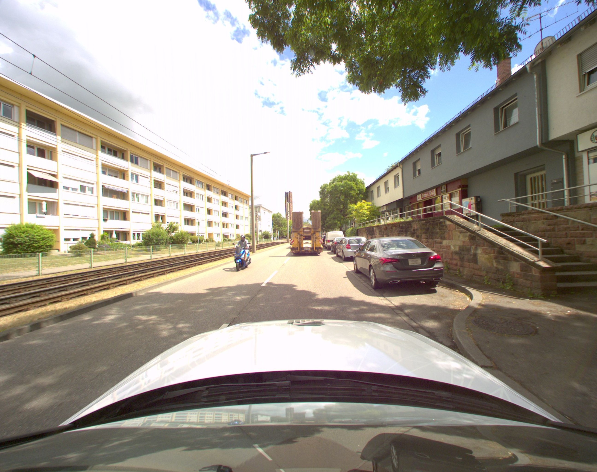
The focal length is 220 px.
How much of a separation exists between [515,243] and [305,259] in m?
10.3

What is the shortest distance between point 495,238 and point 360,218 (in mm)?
14979

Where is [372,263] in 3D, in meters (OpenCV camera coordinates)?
(1.97, 0.80, 6.34)

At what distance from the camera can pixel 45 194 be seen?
20985 millimetres

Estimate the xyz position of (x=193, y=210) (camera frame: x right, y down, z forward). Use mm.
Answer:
(-21153, -4681, 43265)

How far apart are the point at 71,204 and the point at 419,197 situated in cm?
3380

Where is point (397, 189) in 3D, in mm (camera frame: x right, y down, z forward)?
(8900, -4218, 20969)

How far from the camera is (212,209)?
162 feet

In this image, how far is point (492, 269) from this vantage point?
18.2ft

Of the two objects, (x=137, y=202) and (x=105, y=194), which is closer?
(x=105, y=194)

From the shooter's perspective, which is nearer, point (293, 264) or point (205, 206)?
point (293, 264)

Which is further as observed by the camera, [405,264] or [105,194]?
[105,194]

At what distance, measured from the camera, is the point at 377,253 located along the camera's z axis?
6.25 m

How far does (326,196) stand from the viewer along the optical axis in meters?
29.4

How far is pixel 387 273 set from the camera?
18.7 feet

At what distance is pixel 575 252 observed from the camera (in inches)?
218

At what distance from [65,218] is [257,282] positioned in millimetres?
27296

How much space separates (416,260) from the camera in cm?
571

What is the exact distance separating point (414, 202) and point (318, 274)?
13745 mm

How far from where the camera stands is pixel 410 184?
18.4m

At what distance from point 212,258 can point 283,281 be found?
542 inches

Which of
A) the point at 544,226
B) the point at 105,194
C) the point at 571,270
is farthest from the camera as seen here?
the point at 105,194

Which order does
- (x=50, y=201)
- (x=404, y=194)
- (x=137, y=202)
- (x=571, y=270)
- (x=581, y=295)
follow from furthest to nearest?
(x=137, y=202) > (x=50, y=201) > (x=404, y=194) > (x=571, y=270) > (x=581, y=295)
